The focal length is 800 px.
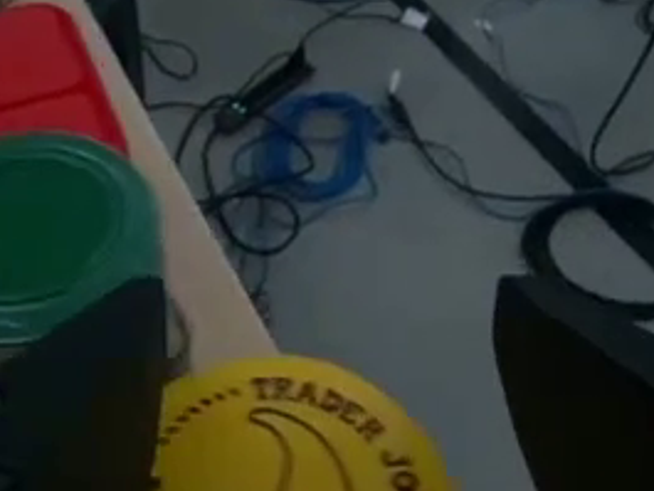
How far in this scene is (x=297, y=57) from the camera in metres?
1.663

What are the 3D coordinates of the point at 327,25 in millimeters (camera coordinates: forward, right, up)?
(1799, -2, 501)

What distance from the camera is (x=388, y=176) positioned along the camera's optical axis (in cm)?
154.5

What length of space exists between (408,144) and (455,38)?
1.224 feet

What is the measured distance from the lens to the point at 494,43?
5.992 ft

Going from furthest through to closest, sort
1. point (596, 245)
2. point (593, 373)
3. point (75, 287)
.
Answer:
1. point (596, 245)
2. point (75, 287)
3. point (593, 373)

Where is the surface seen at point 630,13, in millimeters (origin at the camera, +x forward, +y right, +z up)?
(1951, 726, 561)

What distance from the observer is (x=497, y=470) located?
124.0 centimetres

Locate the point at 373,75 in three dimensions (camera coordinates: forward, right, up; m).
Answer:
(1.717, 0.098, 0.368)

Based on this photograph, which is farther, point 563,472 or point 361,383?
point 361,383

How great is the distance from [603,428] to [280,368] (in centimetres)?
5.3

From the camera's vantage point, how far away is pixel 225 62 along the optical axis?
1.684 m

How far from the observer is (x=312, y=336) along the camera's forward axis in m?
1.328

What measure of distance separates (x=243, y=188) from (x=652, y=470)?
1.419 m

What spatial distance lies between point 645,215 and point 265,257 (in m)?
0.727

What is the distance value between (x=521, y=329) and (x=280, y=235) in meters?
1.334

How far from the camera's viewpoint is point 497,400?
1.306 m

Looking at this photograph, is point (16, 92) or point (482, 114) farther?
point (482, 114)

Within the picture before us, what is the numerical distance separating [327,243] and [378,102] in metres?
0.384

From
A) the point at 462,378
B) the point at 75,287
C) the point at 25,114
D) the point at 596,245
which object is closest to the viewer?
the point at 75,287

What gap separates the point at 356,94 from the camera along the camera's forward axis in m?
1.671

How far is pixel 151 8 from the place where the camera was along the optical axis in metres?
1.769

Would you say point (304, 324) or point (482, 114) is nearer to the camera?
point (304, 324)
